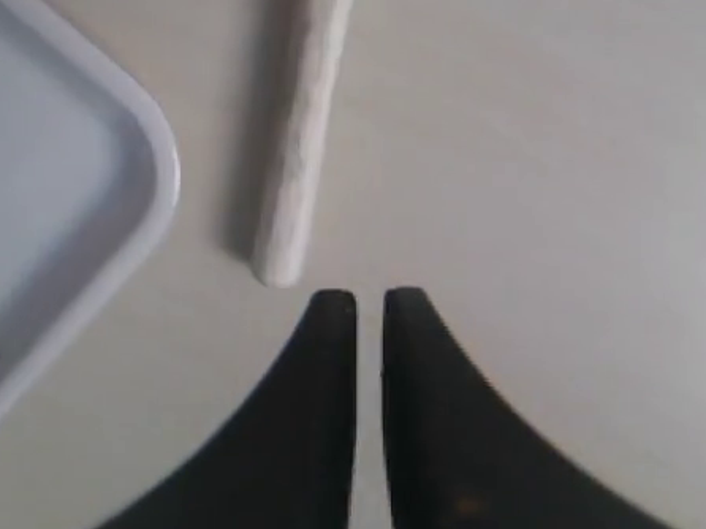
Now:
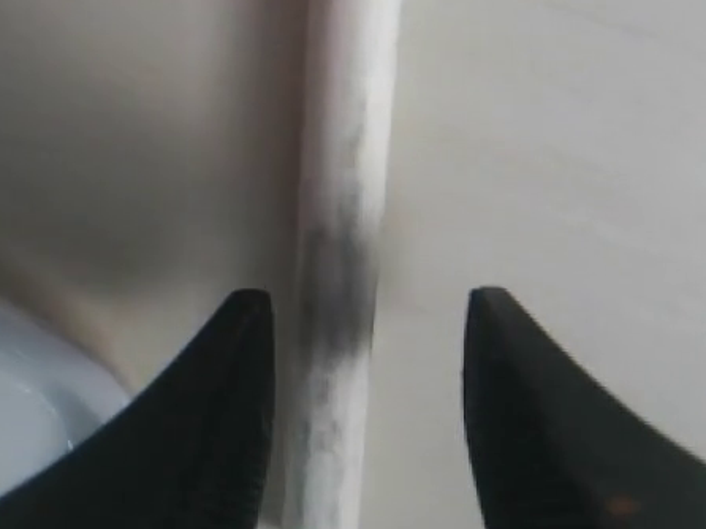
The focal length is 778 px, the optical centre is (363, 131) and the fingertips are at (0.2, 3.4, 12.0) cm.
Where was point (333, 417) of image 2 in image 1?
[300, 156]
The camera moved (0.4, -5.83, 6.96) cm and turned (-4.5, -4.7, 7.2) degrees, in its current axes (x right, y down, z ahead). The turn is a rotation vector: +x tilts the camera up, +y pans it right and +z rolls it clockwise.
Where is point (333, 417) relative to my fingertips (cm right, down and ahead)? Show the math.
Same point in image 1: (300, 156)
Lens distortion: small
Corrected for the turn = (300, 156) rotated by (4.5, 4.7, -7.2) degrees = (364, 99)
Shift in y = 99 - 417 = -318 px
Pixels from centre = 99 - 131 = -32 px
Depth = (focal length * move down - pixels from centre * move ahead) / shift = (778 * (-5.83) - (-32) * 6.96) / (-318) = (-4535.74 - (-222.72)) / (-318) = -4313.02 / (-318) = 13.6 cm
Right of the camera = (x - centre x) * depth / focal length = (333 - 363) * 13.6 / 778 = -0.5 cm
Down from the camera = (y - centre y) * depth / focal length = (417 - 131) * 13.6 / 778 = 5.0 cm
From the fingertips = (right, down, depth) - fingertips = (-0.5, 5.0, 13.6) - (0.2, 3.4, 12.0) = (-0.7, 1.6, 1.6) cm
Between the fingers? no
